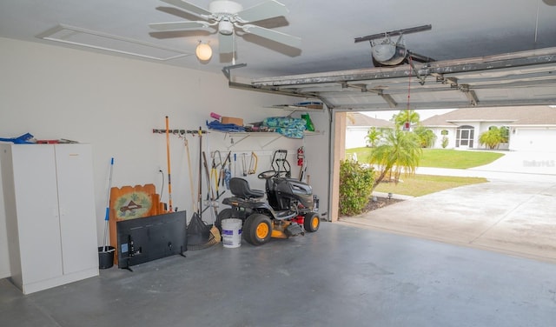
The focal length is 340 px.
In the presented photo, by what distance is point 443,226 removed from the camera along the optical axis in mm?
6938

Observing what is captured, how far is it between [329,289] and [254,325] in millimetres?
1048

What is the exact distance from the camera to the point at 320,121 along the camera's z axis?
6926mm

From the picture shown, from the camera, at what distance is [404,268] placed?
4301 mm

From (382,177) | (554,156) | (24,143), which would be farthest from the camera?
(554,156)

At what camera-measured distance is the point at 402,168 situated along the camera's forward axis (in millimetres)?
9648

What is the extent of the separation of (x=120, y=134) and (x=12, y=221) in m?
1.56

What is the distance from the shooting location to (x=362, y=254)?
4.80m

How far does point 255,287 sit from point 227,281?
36cm

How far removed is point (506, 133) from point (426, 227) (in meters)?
17.0

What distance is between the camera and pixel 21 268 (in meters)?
3.52

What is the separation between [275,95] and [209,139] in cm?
180

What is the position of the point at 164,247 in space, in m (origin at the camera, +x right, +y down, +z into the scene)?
(-1.50, 1.11, 4.53)

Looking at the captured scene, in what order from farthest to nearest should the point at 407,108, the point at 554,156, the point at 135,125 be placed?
the point at 554,156 > the point at 407,108 > the point at 135,125

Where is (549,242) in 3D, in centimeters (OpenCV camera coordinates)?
(465, 135, 589)

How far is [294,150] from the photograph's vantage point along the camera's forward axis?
7.18 meters

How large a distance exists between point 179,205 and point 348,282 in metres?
2.85

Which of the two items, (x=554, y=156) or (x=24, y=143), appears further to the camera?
(x=554, y=156)

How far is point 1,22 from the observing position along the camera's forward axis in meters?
3.13

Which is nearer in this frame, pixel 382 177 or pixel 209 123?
pixel 209 123

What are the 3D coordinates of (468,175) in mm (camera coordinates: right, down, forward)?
(8658, 533, 15594)

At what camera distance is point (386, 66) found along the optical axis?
12.3 ft

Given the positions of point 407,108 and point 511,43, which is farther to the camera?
point 407,108
